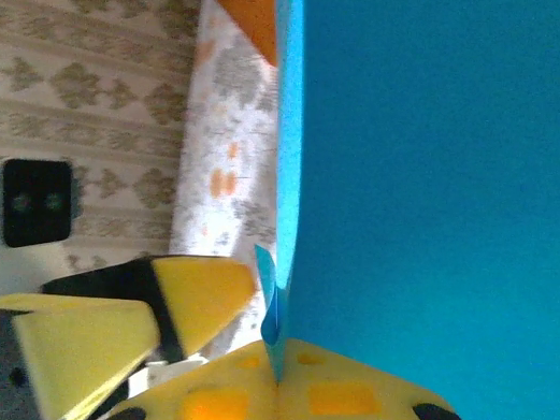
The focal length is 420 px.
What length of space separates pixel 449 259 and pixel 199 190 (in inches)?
18.91

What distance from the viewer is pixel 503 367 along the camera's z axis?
5.30 inches

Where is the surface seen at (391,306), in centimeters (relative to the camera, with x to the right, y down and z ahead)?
(3.4, 3.0, 13.0)

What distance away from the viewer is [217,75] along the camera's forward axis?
1.822ft

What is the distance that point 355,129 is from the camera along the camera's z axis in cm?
12.5

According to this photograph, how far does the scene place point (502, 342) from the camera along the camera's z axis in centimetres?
13.3

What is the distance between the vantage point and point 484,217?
0.418ft

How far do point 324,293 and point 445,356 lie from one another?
44mm

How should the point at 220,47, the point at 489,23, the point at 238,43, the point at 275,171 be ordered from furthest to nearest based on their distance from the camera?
1. the point at 220,47
2. the point at 238,43
3. the point at 275,171
4. the point at 489,23

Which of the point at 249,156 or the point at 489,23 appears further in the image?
the point at 249,156

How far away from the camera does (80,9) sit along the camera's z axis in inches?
23.83

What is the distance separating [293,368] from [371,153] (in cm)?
7.2

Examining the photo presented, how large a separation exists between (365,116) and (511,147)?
0.145 ft

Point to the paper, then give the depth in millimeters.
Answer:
[442, 189], 126 millimeters

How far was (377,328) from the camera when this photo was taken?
0.131 m

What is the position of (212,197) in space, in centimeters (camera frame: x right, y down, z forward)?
(-8.7, -1.7, 54.0)

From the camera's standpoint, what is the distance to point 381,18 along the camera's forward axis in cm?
12.1

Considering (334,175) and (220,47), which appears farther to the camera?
(220,47)
